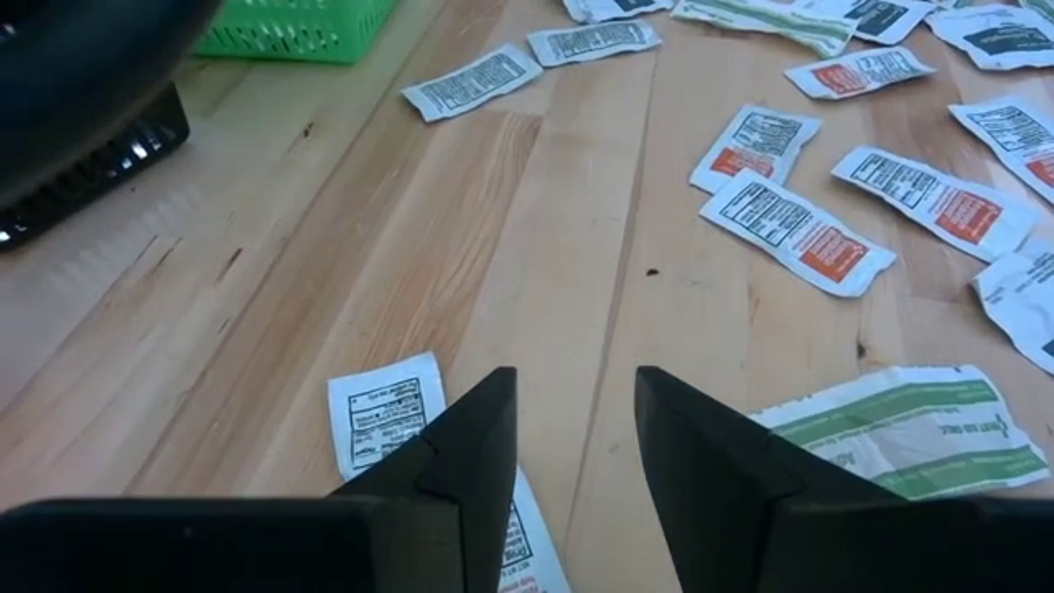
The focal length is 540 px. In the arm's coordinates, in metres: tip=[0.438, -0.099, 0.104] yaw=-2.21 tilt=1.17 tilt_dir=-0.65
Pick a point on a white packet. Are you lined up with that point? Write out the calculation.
White packet: at (769, 216)
Spot straight below the gripper: (565, 498)
Offset right in the picture ≈ 0.078 m
Offset up in the picture ≈ 0.096 m
Picture right, in the arm's axes = (cos(yaw), sin(yaw)) = (cos(-2.21), sin(-2.21)) = (-0.597, -0.803)
Picture up, in the arm's axes = (-sin(yaw), cos(yaw)) = (0.803, -0.597)
Move = offset right × picture right + offset up × picture up = 0.078 × (-0.597, -0.803) + 0.096 × (0.803, -0.597) = (0.031, -0.120) m
Goal = tip + move = (0.438, -0.099) + (0.031, -0.120) = (0.469, -0.219) m
Length of the move = √(0.031² + (-0.120)²) = 0.124 m
Lined up (within 0.02 m)? 0.124 ≥ 0.02, so no
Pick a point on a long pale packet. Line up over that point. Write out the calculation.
Long pale packet: at (975, 216)
Spot straight below the gripper: (565, 498)
Offset right in the picture ≈ 0.150 m
Offset up in the picture ≈ 0.093 m
Picture right, in the arm's axes = (cos(yaw), sin(yaw)) = (cos(-2.21), sin(-2.21)) = (-0.597, -0.803)
Picture up, in the arm's axes = (-sin(yaw), cos(yaw)) = (0.803, -0.597)
Move = offset right × picture right + offset up × picture up = 0.150 × (-0.597, -0.803) + 0.093 × (0.803, -0.597) = (-0.015, -0.176) m
Goal = tip + move = (0.438, -0.099) + (-0.015, -0.176) = (0.423, -0.275) m
Length of the move = √((-0.015)² + (-0.176)²) = 0.177 m
Lined up to begin with (within 0.02 m)? 0.177 ≥ 0.02, so no
